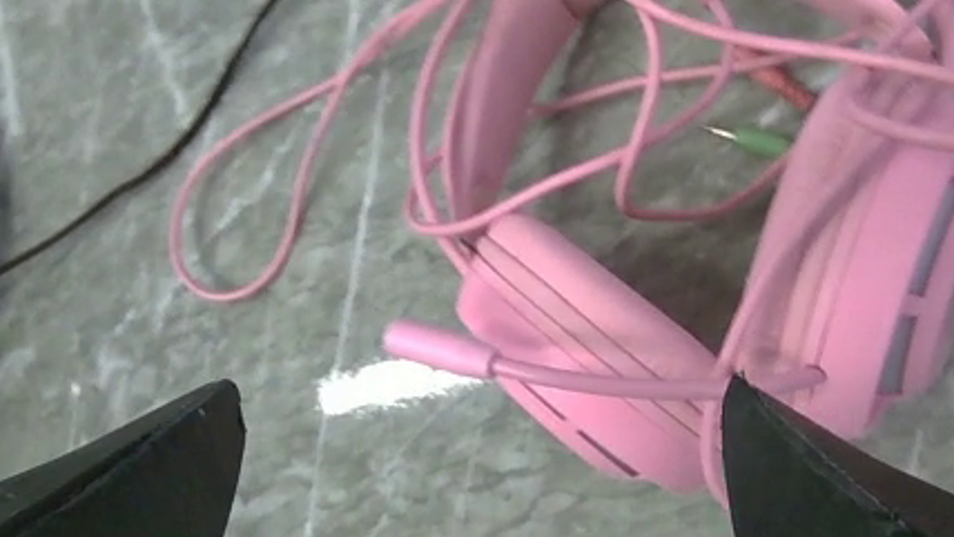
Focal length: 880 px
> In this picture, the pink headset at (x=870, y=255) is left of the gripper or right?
Right.
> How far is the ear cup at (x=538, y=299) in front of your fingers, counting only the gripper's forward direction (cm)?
7.6 cm.
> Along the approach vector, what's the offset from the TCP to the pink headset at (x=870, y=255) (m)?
0.064 m.
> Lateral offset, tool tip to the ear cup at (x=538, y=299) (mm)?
Right 13 mm.
